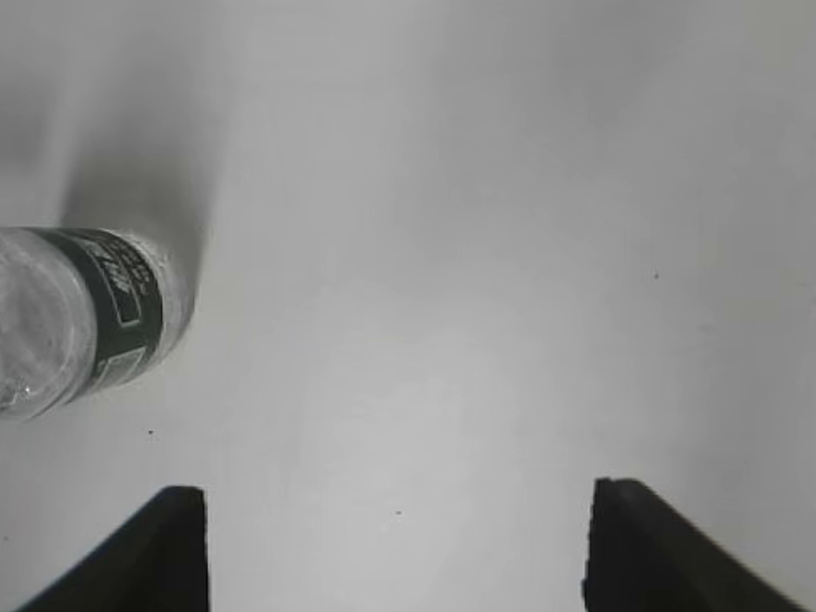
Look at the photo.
- I need the distance between the fingertips and the bottle at pixel (27, 327).
- about 14.1 centimetres
